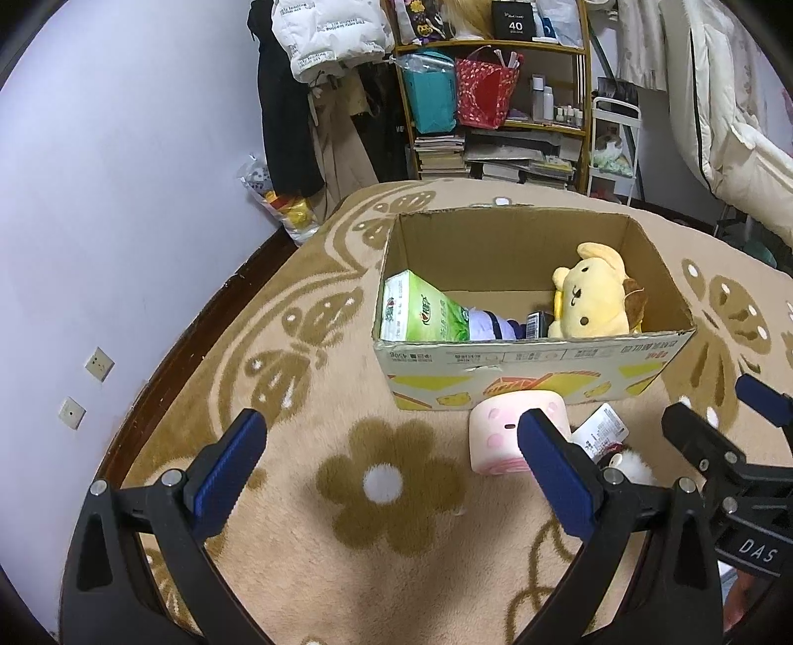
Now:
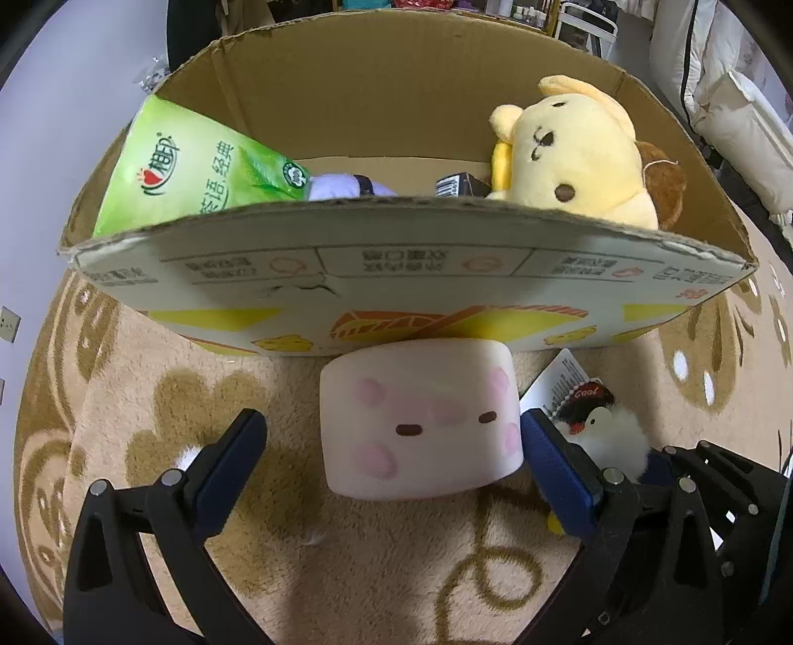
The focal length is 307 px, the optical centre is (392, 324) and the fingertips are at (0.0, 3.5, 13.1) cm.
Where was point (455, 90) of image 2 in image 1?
[531, 252]
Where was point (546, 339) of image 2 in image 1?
[585, 393]
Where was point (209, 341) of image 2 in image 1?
[410, 398]
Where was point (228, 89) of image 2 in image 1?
[402, 248]
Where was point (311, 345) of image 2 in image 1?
[469, 400]
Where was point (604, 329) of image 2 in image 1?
[616, 384]
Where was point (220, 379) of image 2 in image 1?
[401, 424]
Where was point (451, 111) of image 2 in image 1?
[529, 263]
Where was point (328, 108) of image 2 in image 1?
[461, 263]
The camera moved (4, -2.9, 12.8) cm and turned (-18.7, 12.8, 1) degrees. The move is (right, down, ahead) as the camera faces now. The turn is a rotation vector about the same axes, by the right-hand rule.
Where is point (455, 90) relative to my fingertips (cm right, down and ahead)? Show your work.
In image 1: (531, 252)
Lens distortion: too large to triangulate
Estimated depth ≈ 13.8 cm
Right of the camera ≈ 3.7 cm
Down from the camera ≈ -13.6 cm
From the fingertips = (right, down, depth) − fingertips = (3.7, -13.6, 13.8) − (0.0, 3.5, 13.1) = (3.7, -17.1, 0.7) cm
Between the fingers? no
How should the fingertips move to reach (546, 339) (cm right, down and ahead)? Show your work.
In image 1: (585, 393)
Lens distortion: too large to triangulate
Estimated depth ≈ 12.4 cm
Right of the camera ≈ 6.9 cm
Down from the camera ≈ 0.7 cm
From the fingertips = (right, down, depth) − fingertips = (6.9, 0.7, 12.4) − (0.0, 3.5, 13.1) = (6.9, -2.8, -0.7) cm
Between the fingers? no
